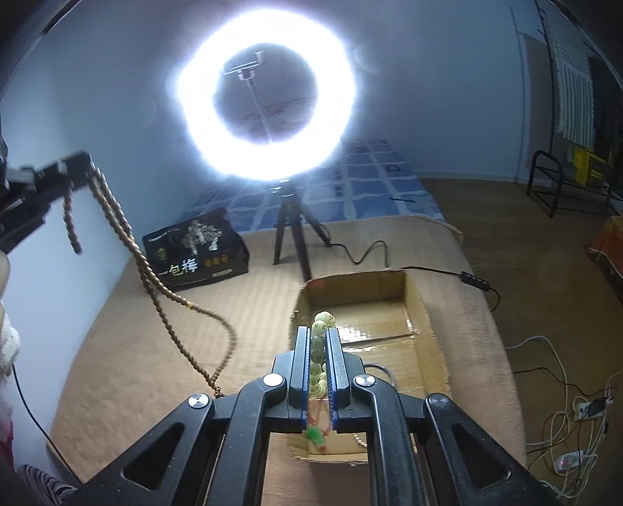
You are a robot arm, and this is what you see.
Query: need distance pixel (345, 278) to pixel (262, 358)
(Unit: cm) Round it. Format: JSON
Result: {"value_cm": 18}
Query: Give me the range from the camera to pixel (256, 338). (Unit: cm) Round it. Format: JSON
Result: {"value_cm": 38}
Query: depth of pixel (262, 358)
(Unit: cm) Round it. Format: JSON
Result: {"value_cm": 35}
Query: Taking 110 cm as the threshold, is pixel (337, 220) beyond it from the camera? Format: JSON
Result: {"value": false}
